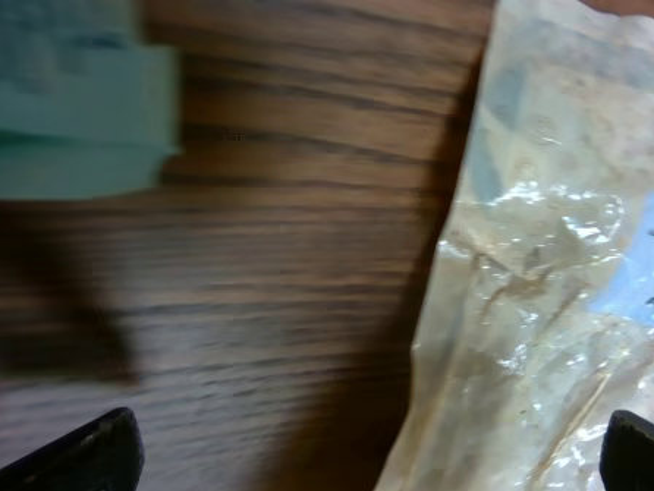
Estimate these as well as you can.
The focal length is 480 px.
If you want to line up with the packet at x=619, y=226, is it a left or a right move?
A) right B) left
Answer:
A)
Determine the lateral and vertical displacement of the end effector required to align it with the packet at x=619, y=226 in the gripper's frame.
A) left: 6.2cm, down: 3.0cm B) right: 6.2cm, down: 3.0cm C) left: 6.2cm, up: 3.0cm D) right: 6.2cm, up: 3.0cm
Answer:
D)
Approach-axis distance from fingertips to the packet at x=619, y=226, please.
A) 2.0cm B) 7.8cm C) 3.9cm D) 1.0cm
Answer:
C)
